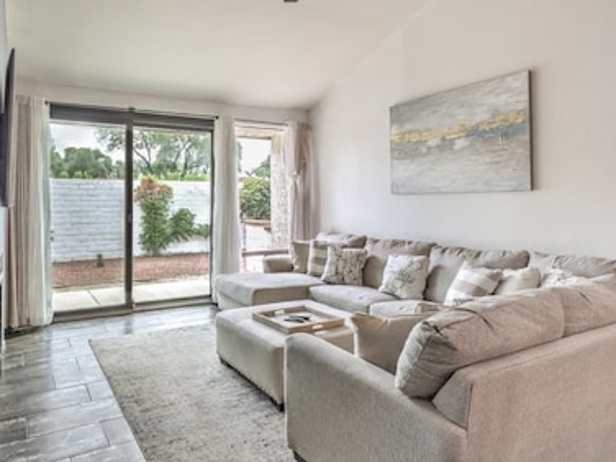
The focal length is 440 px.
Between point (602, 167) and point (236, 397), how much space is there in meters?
2.89

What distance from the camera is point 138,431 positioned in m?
2.36

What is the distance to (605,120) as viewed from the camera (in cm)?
326

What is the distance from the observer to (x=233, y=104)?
520 centimetres

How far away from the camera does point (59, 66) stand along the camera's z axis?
3.76 m

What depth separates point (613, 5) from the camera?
10.3 feet

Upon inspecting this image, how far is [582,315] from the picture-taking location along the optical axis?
1900 millimetres

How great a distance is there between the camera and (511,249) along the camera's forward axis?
3796mm

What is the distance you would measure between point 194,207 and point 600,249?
12.6ft

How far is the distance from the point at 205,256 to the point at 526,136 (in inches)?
140

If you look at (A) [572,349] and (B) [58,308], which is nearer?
(A) [572,349]

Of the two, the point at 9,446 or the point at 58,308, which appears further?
the point at 58,308

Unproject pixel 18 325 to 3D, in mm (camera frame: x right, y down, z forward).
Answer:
(-2783, 910, 3847)

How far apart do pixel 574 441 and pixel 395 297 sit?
2.08 m

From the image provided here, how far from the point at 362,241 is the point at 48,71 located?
3.63 m

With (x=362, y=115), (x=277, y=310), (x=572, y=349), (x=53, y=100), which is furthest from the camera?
(x=362, y=115)

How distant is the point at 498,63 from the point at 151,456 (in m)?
3.78

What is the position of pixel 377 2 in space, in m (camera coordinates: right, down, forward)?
(0.60, -2.09, 3.97)

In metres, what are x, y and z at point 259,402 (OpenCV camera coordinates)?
(-0.33, 1.06, 2.79)

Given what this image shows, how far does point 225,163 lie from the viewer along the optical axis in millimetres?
5055

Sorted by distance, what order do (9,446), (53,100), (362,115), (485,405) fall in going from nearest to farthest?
(485,405), (9,446), (53,100), (362,115)

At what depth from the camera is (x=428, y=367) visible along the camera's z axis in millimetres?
1494

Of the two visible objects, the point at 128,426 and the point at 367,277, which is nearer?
the point at 128,426
